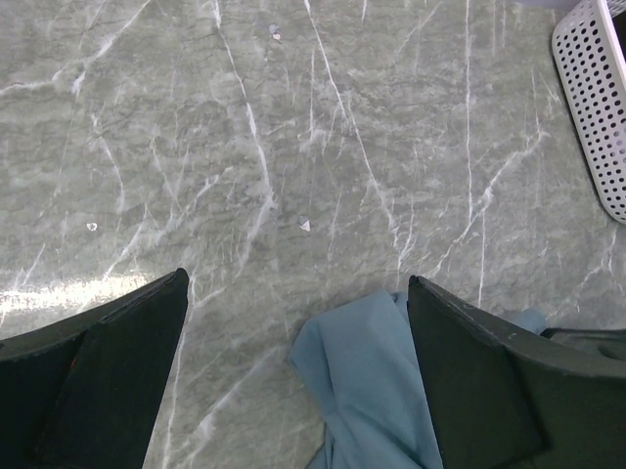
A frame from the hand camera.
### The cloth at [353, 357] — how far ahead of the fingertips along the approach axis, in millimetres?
36

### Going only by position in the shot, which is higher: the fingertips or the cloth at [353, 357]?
the fingertips

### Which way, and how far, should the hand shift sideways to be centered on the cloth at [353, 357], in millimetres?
right 38

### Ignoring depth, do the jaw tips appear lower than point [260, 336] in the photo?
no

